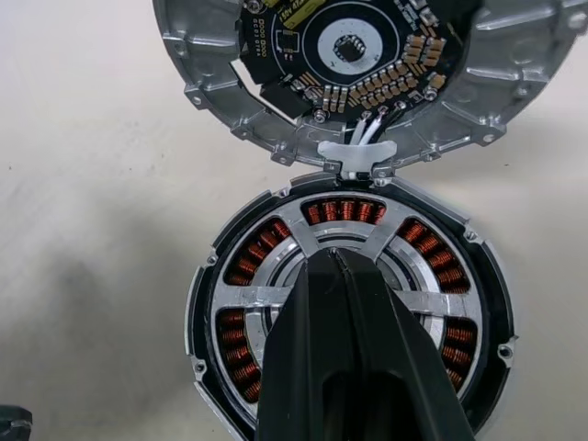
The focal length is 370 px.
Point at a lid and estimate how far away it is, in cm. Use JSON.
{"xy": [429, 77], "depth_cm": 9.3}
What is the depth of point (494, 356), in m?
0.095
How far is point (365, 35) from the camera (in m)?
0.087
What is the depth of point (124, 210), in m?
0.177
